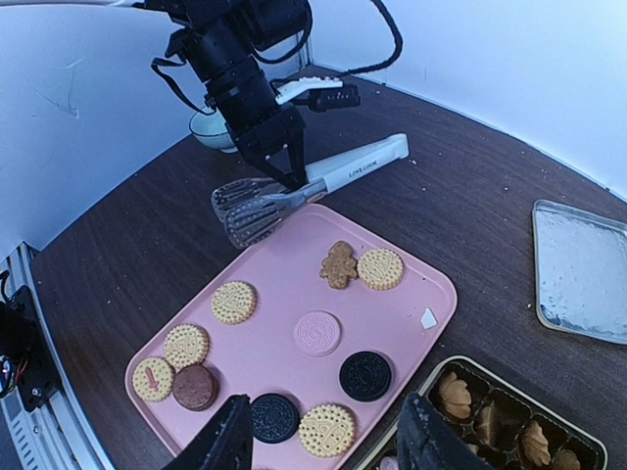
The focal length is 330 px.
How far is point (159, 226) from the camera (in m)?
0.42
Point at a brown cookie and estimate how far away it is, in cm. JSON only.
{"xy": [338, 269], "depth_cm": 34.2}
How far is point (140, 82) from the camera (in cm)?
48.5
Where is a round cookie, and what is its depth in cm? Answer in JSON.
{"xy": [379, 266], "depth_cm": 33.9}
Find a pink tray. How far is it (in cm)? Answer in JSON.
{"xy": [256, 357], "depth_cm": 29.9}
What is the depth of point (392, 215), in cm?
39.7
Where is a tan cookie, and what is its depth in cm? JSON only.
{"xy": [153, 374], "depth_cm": 28.5}
